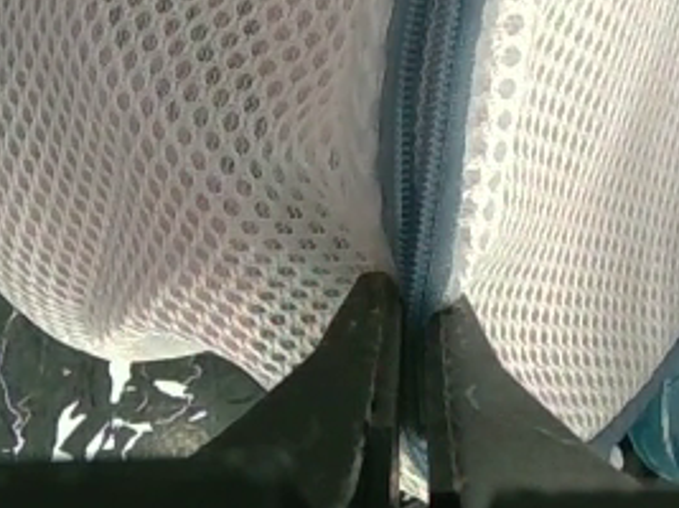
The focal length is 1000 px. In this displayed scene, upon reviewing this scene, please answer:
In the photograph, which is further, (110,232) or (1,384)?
(1,384)

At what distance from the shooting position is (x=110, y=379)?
301 millimetres

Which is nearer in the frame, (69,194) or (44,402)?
(69,194)

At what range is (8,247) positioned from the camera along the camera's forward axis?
20.1cm

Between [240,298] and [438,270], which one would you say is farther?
[240,298]

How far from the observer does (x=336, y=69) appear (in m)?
0.143

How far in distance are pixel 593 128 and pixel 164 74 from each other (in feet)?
0.239

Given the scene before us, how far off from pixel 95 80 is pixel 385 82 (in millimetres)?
63

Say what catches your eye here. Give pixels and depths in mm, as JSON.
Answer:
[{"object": "blue-grey zip", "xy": [425, 62], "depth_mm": 130}]

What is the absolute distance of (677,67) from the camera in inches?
7.29

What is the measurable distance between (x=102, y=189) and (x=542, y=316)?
0.081 metres

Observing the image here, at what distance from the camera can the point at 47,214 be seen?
19.1 centimetres

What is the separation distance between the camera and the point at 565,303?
17.9cm

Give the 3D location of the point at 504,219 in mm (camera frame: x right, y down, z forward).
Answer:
(25, -5, 147)

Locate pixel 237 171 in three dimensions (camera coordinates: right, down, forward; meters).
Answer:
(-0.016, -0.013, 0.161)

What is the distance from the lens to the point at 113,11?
170mm

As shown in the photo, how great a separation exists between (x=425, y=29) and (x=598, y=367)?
0.092 metres

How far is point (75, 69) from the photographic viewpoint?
177mm
